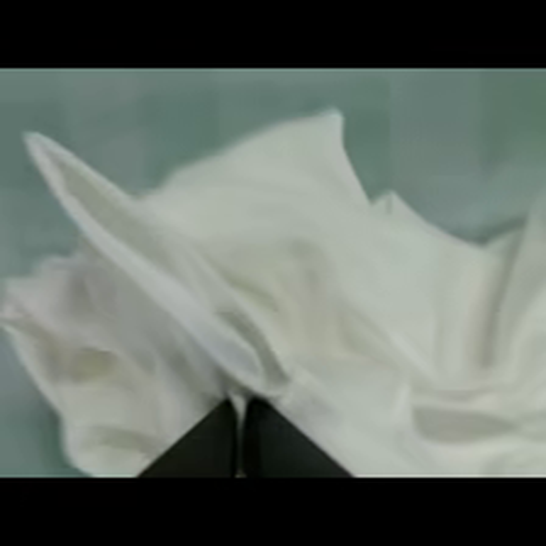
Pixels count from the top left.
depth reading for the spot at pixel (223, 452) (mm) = 146
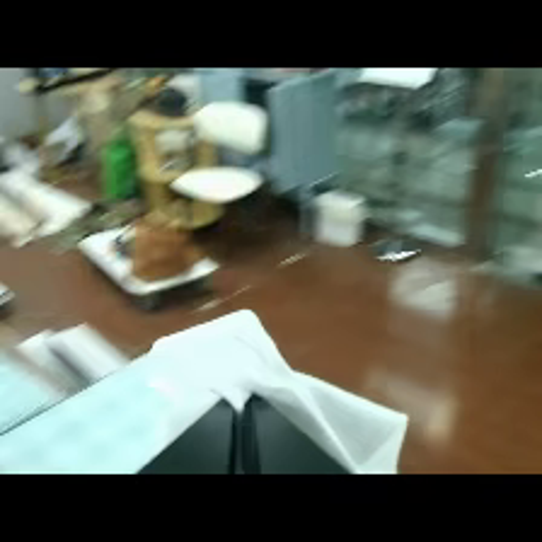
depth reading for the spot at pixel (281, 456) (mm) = 142
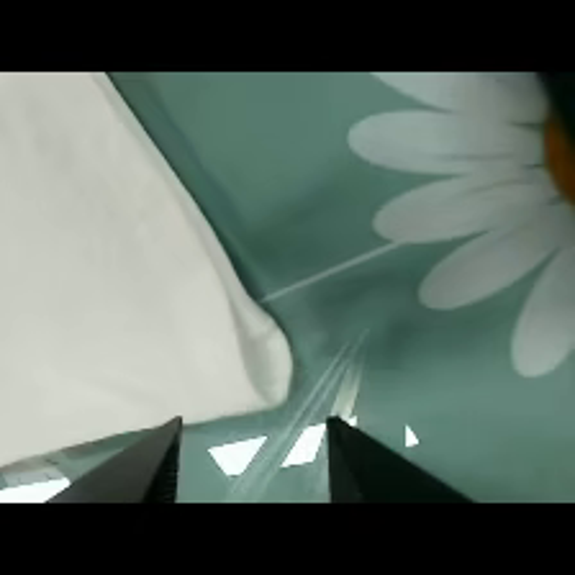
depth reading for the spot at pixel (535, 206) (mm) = 138
